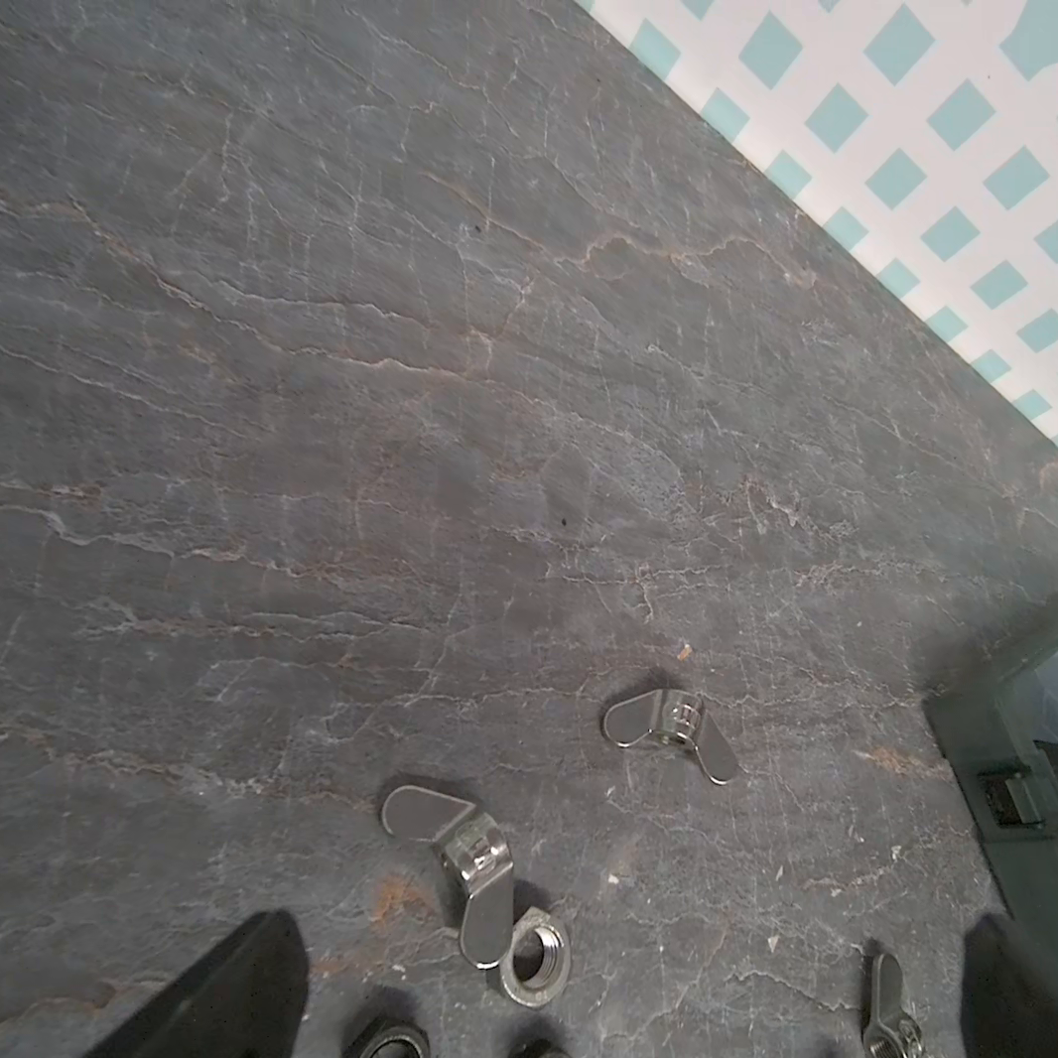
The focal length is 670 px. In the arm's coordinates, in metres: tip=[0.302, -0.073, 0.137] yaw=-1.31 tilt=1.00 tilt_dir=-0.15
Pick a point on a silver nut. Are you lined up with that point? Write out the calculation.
Silver nut: pixel (538, 961)
Spot straight below the gripper: (380, 925)
Error right in the image: about 0.050 m
Error up in the image: about -0.010 m
Image right, in the arm's axes = (cos(yaw), sin(yaw)) = (cos(-1.31), sin(-1.31)) = (0.258, -0.966)
Image up, in the arm's axes = (-sin(yaw), cos(yaw)) = (0.966, 0.258)
Move = error right * image right + error up * image up = 0.050 * (0.258, -0.966) + (-0.010) * (0.966, 0.258) = (0.003, -0.051) m
New position = tip + move = (0.302, -0.073) + (0.003, -0.051) = (0.305, -0.124) m
Length of the move = sqrt(0.003^2 + (-0.051)^2) = 0.051 m
Lined up (within 0.02 m)? 0.051 >= 0.02, so no
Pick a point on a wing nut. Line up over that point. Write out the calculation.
Wing nut: pixel (468, 876)
Spot straight below the gripper: (380, 925)
Error right in the image: about 0.021 m
Error up in the image: about 0.012 m
Image right, in the arm's axes = (cos(yaw), sin(yaw)) = (cos(-1.31), sin(-1.31)) = (0.258, -0.966)
Image up, in the arm's axes = (-sin(yaw), cos(yaw)) = (0.966, 0.258)
Move = error right * image right + error up * image up = 0.021 * (0.258, -0.966) + 0.012 * (0.966, 0.258) = (0.017, -0.017) m
New position = tip + move = (0.302, -0.073) + (0.017, -0.017) = (0.319, -0.090) m
Length of the move = sqrt(0.017^2 + (-0.017)^2) = 0.024 m
Already lined up (within 0.02 m)? 0.024 >= 0.02, so no
